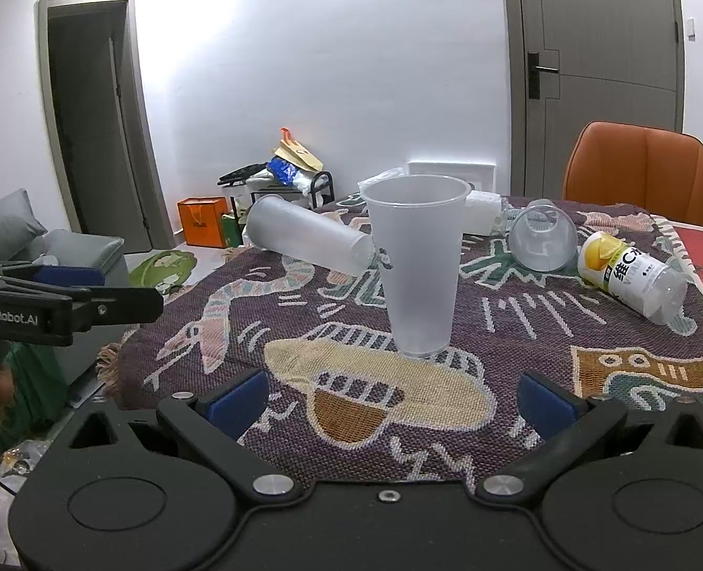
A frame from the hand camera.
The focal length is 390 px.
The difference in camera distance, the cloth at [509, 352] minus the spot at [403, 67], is -1.37 m.
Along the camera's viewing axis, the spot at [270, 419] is 0.30 m out.
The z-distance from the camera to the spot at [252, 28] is 1.88 m.
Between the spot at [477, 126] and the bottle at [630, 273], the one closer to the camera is the bottle at [630, 273].
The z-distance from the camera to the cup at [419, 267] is 0.29 m.
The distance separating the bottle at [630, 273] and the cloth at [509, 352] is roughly 0.16 m.
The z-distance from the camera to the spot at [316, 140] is 2.08 m.
